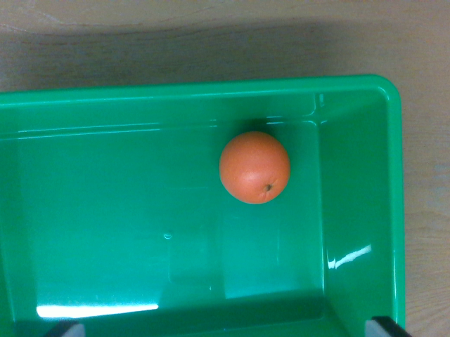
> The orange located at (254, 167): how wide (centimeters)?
That'd be about 6.8 cm.
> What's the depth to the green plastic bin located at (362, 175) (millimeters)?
About 393 mm.
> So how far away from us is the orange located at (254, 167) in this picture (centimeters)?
Its depth is about 40.0 cm.
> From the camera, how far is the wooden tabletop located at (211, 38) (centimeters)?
Its depth is about 45.4 cm.
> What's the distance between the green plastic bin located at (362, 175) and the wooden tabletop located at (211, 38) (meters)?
Around 0.210 m, point to point.
